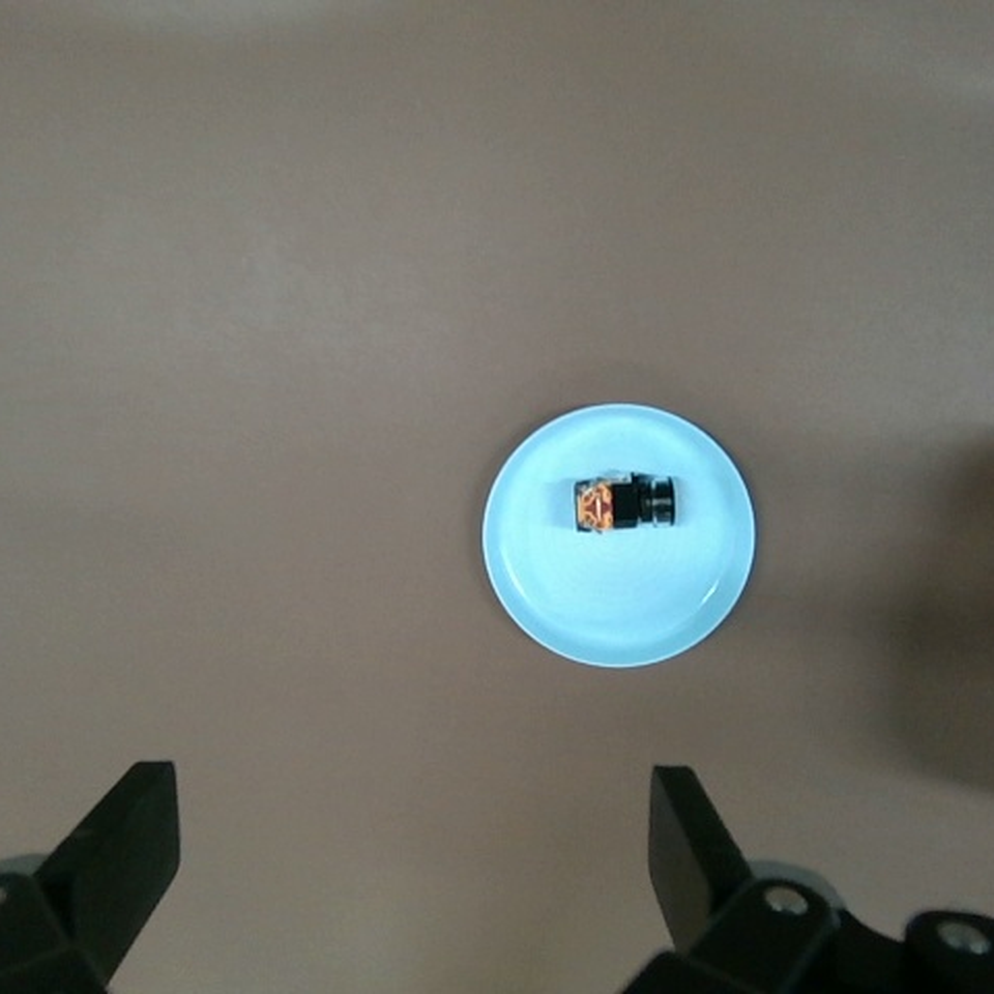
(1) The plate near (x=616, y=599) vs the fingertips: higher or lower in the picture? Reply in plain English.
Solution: The plate near (x=616, y=599) is higher in the picture.
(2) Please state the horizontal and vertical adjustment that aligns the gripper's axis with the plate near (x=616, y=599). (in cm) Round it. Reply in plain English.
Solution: It's 12 cm right and 4 cm down.
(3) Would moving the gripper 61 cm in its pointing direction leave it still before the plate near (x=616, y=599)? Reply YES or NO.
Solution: NO.
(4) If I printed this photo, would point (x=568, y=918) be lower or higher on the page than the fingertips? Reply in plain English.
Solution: In the photo, point (x=568, y=918) appears lower than the fingertips.
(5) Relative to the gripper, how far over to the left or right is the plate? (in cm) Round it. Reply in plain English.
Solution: 12 cm right, approximately.
